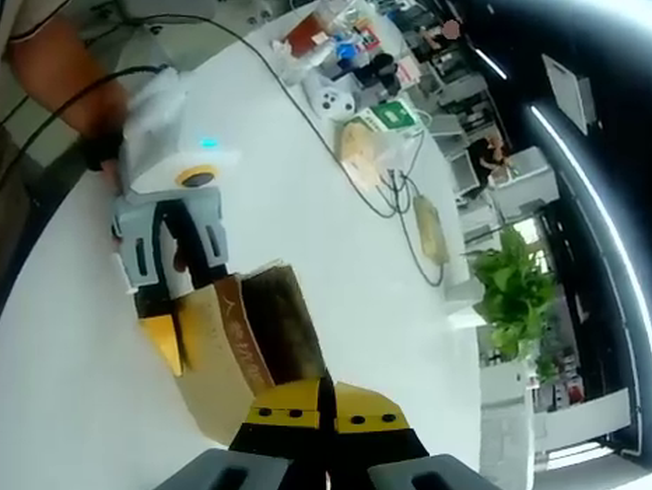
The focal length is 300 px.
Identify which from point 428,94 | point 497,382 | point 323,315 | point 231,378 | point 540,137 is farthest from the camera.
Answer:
point 428,94

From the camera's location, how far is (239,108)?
1.300 feet

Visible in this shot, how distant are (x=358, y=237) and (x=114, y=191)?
16.25 inches

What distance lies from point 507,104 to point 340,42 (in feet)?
18.514

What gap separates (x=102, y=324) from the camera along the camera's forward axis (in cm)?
18.4

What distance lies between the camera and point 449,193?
52.95 inches

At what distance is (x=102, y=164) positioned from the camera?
20.8 centimetres

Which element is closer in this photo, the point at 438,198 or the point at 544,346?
the point at 438,198

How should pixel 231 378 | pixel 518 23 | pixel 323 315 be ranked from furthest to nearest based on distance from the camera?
pixel 518 23 → pixel 323 315 → pixel 231 378

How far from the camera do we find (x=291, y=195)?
429 millimetres

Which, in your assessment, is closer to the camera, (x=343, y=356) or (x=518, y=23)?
(x=343, y=356)

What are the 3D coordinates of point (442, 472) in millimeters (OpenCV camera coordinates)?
(26, 52, 49)

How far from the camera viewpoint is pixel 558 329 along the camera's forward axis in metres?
4.276

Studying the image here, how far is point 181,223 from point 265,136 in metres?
0.255

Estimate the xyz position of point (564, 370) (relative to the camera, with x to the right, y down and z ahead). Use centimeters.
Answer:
(443.9, 240.7, 388.8)

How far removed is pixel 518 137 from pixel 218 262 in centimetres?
606.8

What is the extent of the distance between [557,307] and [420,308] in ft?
18.929

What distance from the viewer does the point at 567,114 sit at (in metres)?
2.694

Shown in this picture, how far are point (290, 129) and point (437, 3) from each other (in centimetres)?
601.8

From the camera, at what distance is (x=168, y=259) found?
0.251 m

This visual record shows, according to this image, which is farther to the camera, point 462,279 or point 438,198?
point 438,198

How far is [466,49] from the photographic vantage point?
181.35 inches

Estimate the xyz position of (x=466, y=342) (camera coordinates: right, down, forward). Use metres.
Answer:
(0.475, 0.335, 0.899)
